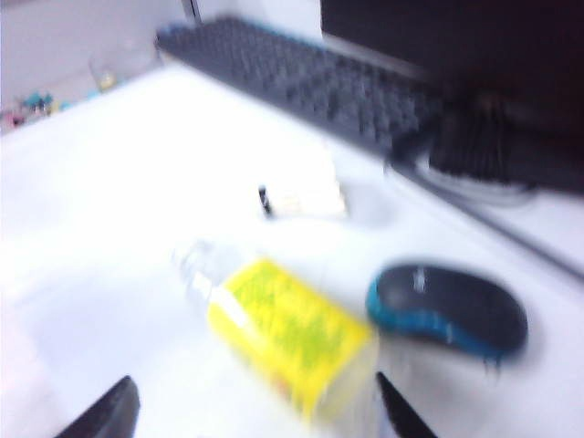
Edge to edge, the mouse spans 4.8 centimeters.
The actual distance between the bottle @ (292,342) and the mouse @ (447,311) is close to 9.6 centimeters.
